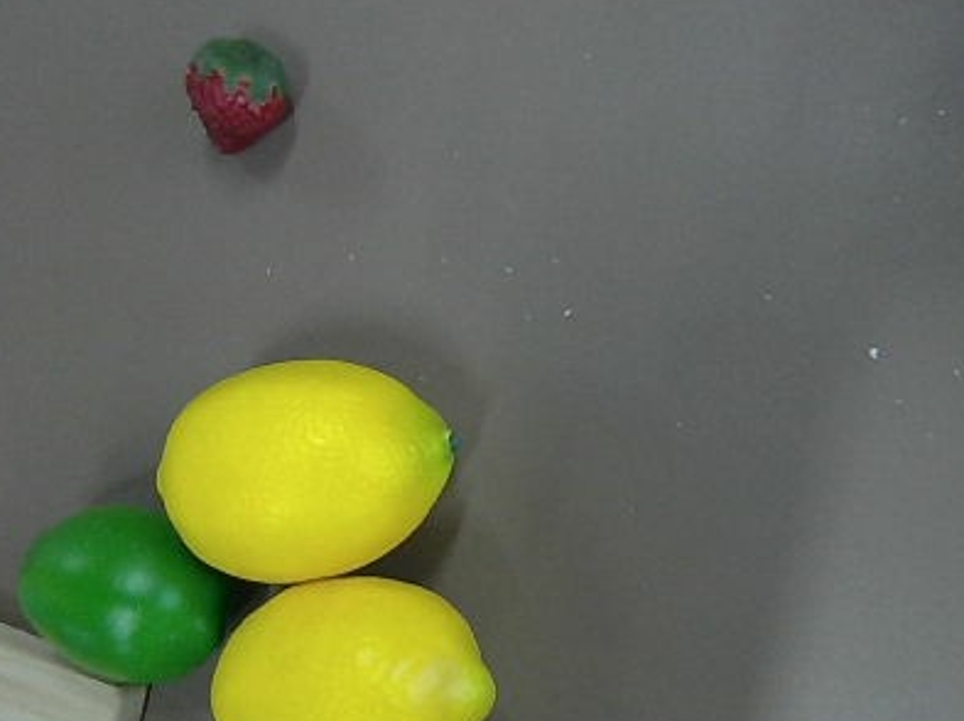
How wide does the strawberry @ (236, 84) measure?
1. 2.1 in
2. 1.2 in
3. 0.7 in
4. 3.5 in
2
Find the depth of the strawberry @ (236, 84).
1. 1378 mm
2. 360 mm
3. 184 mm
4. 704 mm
2
